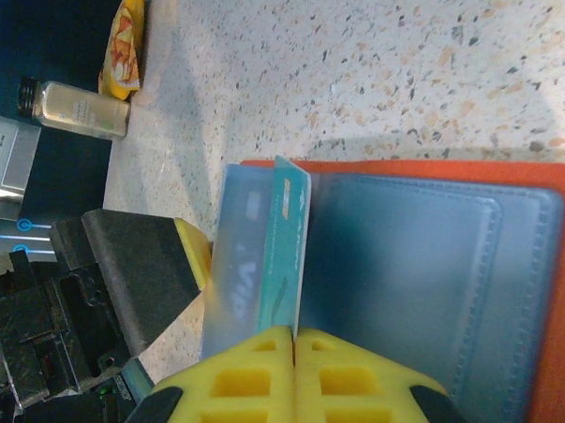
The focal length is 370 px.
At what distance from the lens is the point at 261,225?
150 millimetres

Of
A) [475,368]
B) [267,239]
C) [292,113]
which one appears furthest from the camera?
[292,113]

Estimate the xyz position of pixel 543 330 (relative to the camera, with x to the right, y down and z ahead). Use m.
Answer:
(0.049, 0.022, 0.066)

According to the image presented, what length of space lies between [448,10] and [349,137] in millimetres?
44

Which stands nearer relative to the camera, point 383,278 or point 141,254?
point 383,278

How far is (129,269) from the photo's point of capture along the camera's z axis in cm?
14.6

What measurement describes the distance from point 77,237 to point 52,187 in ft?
1.549

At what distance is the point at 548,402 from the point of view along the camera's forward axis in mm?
65

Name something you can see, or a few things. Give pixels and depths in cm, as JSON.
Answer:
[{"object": "card holder", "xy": [429, 293], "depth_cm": 8.6}, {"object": "pale blue card", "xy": [237, 265], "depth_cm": 16.3}, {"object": "teal card", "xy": [290, 232], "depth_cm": 10.5}]

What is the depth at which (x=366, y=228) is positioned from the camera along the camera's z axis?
105 millimetres

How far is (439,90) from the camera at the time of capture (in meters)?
0.096

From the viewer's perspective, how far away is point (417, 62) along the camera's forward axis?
10.3 cm

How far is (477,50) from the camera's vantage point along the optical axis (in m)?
0.088

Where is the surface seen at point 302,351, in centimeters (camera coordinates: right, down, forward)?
(0.4, 2.9, 7.7)

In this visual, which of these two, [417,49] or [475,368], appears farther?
[417,49]

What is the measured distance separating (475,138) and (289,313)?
0.062 meters

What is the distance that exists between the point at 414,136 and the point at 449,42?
25 mm

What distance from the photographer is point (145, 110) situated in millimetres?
372
